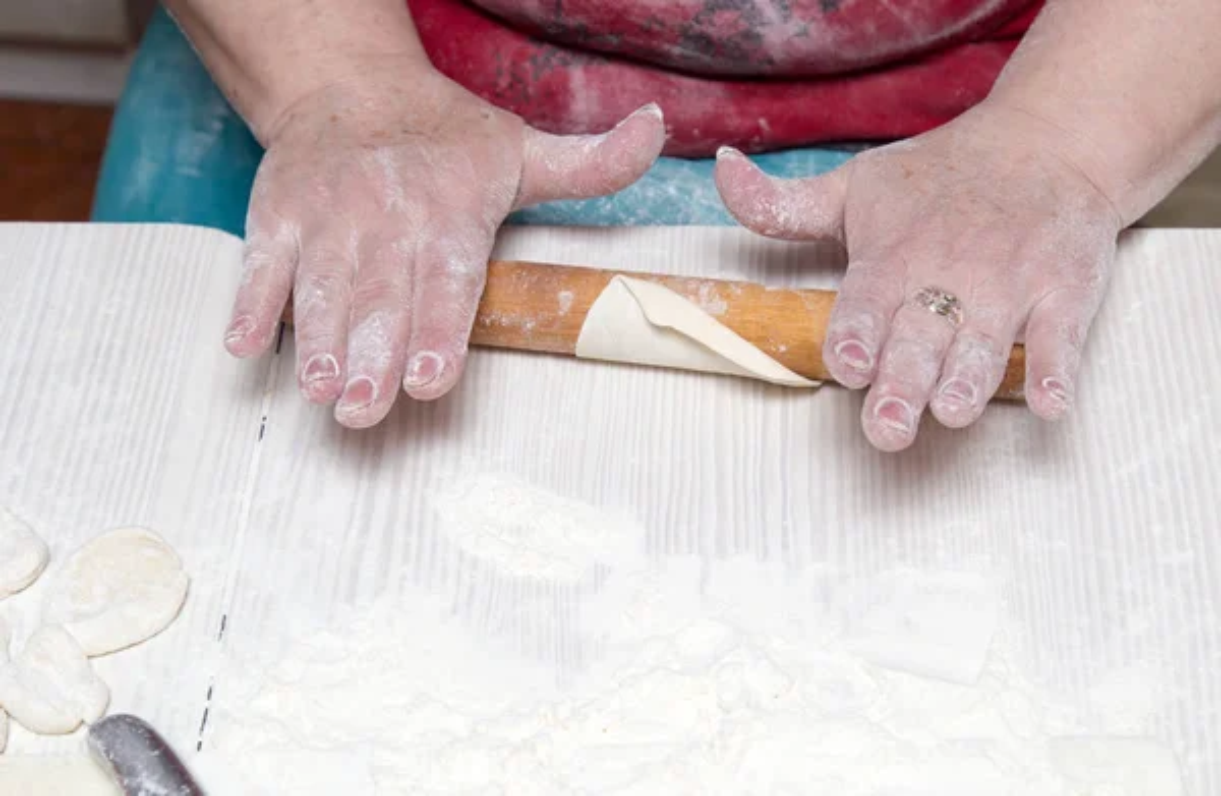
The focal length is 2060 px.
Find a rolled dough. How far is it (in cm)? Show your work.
Pixel: (670, 334)
Endpoints: (591, 312), (819, 383)
Size in the image = √((819 − 591)² + (383 − 312)²) = 239 px
True size ≈ 12.5 cm
Distance = focal length × true size ÷ size in the image = 2060 × 12.5 ÷ 239 = 107.7 cm
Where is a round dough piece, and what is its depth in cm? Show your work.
Pixel: (119, 591)
Endpoints: (55, 623), (178, 556)
Size in the image = √((178 − 55)² + (623 − 556)²) = 140 px
True size ≈ 6.7 cm
Distance = focal length × true size ÷ size in the image = 2060 × 6.7 ÷ 140 = 98.6 cm
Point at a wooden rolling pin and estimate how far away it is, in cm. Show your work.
Pixel: (731, 304)
Endpoints: (285, 316), (1024, 353)
Size in the image = √((1024 − 285)² + (353 − 316)²) = 740 px
True size ≈ 38.9 cm
Distance = focal length × true size ÷ size in the image = 2060 × 38.9 ÷ 740 = 108.3 cm
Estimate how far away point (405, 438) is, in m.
1.07
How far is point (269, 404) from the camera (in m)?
1.09
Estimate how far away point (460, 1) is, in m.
1.27
